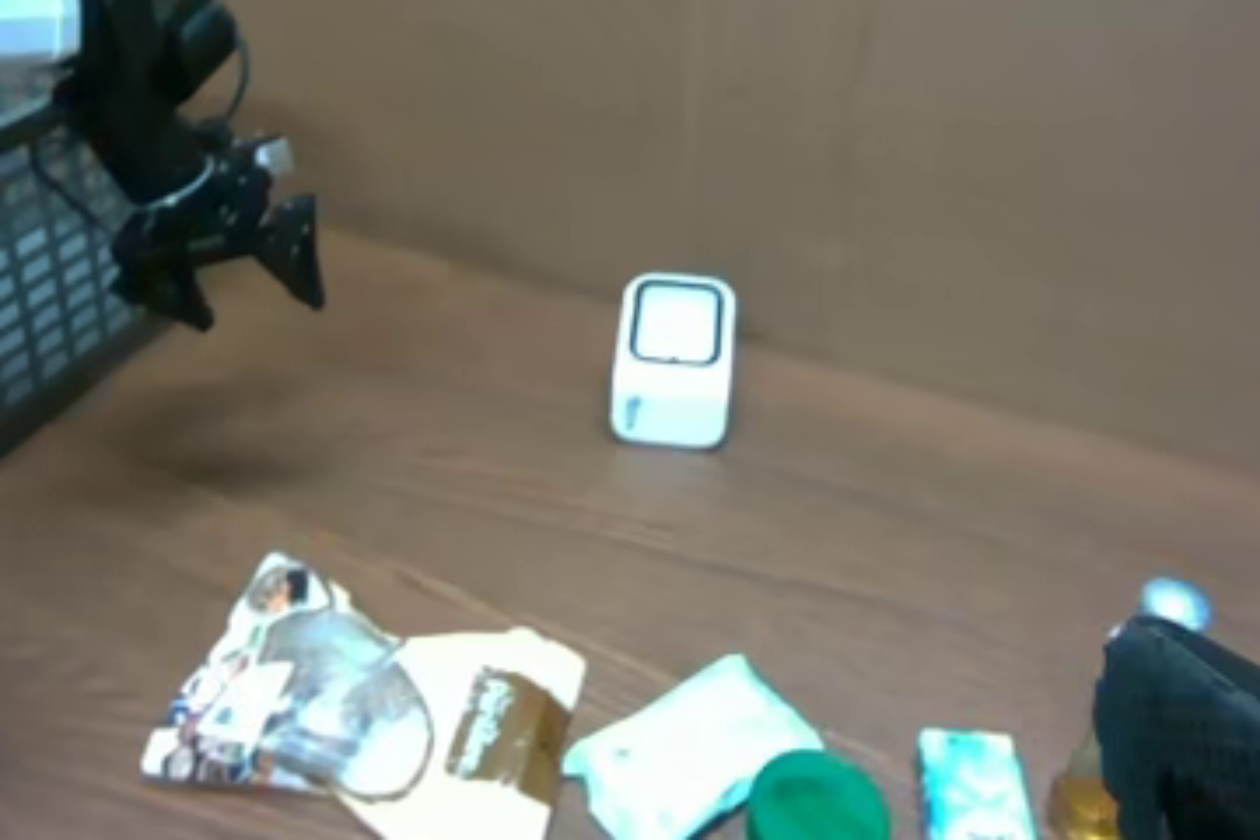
- Check which of the green-lidded jar at 820,831 and the packet at 673,764 is farther from the camera.
= packet
- Not the length, the width: how wide is the packet at 673,764 in cm?
= 7.0
- How long would the packet at 673,764 be if I held it up to a ruler in cm?
= 12.6
- Give the 3D distance separating the green-lidded jar at 820,831 and the packet at 673,764. Report lengths in cm.
= 11.8
